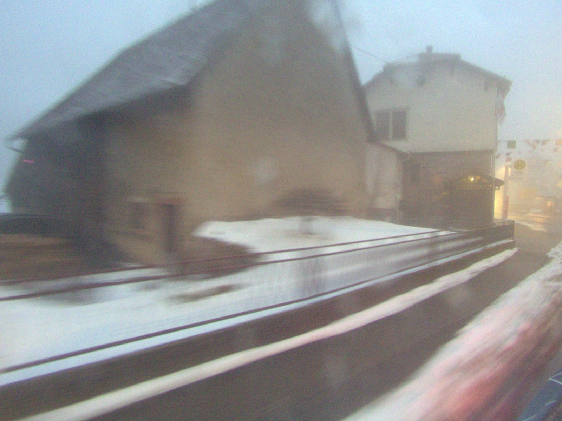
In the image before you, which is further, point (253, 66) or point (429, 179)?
point (429, 179)

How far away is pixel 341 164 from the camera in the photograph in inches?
510

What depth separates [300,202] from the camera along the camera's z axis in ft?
23.0

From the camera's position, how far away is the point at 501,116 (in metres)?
18.2

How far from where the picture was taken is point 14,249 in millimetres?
4700

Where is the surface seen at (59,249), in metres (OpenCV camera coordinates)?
(-3.28, 0.56, 5.17)

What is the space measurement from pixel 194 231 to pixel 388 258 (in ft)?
14.2

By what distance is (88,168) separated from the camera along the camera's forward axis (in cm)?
1187

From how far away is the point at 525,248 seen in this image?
39.5 ft

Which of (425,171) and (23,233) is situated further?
(425,171)

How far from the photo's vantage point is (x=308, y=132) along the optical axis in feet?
36.7

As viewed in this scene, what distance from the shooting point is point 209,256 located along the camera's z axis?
6.48m

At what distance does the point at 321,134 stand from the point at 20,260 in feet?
29.6

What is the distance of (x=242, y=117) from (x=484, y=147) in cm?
2369

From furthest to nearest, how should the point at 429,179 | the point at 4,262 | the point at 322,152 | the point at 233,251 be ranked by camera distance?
the point at 429,179
the point at 322,152
the point at 233,251
the point at 4,262

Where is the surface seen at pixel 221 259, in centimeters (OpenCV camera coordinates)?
(-128, 102, 751)

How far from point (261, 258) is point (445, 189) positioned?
19.4 m

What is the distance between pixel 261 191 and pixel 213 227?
2052 mm

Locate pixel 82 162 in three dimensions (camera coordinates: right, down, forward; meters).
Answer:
(-6.93, -1.61, 12.13)

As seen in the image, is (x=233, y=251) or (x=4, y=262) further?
(x=233, y=251)

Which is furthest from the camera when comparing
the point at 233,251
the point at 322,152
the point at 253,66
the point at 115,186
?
the point at 322,152

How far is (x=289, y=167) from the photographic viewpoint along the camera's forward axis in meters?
10.6

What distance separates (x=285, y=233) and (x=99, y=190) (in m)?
6.95
